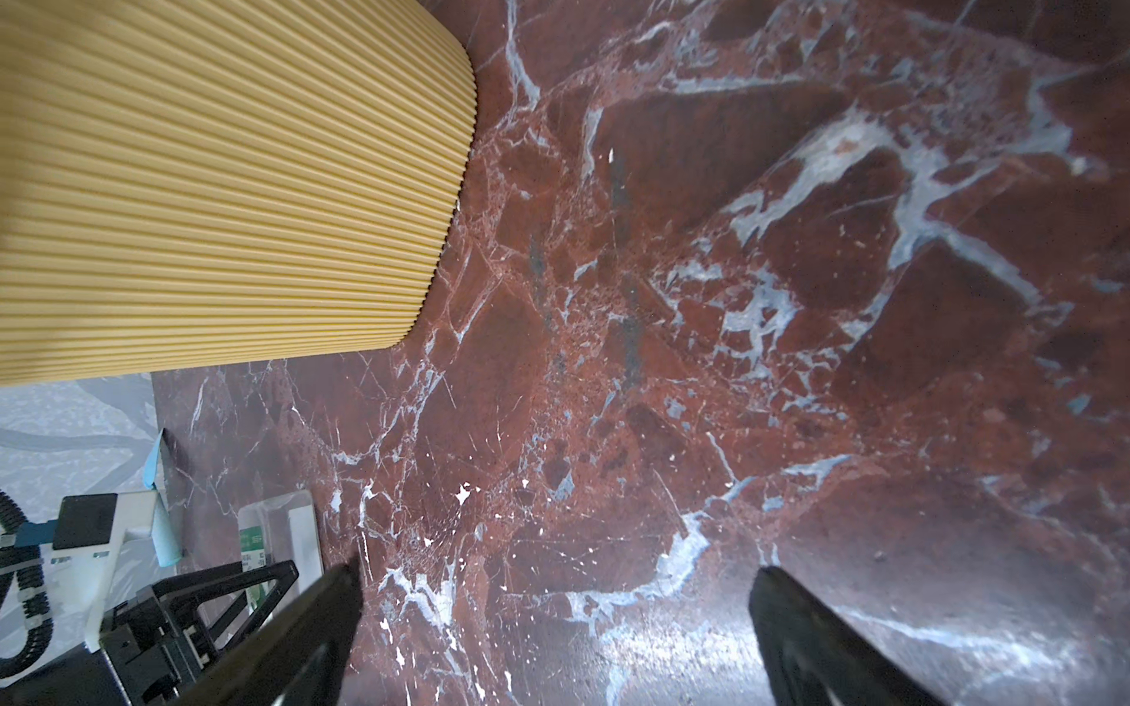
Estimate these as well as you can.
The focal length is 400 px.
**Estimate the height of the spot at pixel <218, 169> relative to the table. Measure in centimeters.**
11.6 centimetres

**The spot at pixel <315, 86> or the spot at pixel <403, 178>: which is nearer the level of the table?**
The spot at pixel <403, 178>

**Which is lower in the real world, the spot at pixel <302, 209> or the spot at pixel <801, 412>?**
The spot at pixel <801, 412>

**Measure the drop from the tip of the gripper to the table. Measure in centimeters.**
9.3 centimetres

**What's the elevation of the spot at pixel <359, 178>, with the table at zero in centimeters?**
6.2 centimetres

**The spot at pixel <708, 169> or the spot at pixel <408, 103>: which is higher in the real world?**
The spot at pixel <408, 103>

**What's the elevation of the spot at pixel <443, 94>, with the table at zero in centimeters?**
2.5 centimetres

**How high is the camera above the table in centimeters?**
16.8 centimetres

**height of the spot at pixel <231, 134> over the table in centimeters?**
11.4 centimetres

